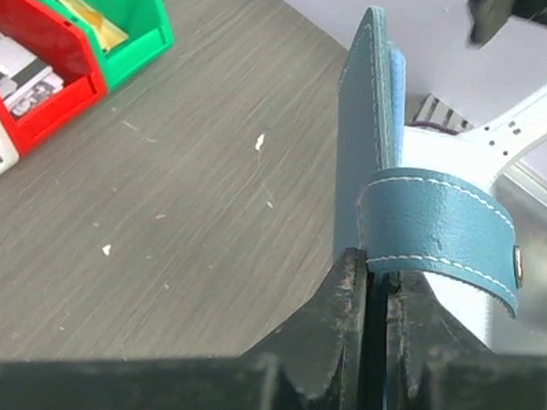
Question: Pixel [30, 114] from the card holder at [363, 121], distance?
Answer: 49.5 centimetres

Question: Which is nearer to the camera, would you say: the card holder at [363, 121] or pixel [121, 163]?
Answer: The card holder at [363, 121]

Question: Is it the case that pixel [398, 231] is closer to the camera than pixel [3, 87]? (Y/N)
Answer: Y

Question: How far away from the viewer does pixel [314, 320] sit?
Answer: 9.5 centimetres

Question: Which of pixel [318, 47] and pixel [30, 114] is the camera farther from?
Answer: Pixel [318, 47]

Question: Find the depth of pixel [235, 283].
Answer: 60.8 centimetres

